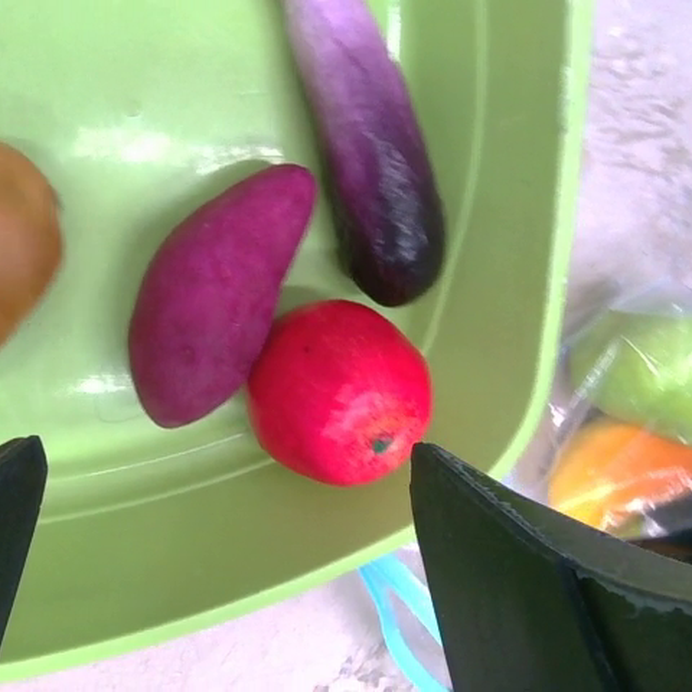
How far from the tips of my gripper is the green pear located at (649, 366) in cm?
about 25.2 cm
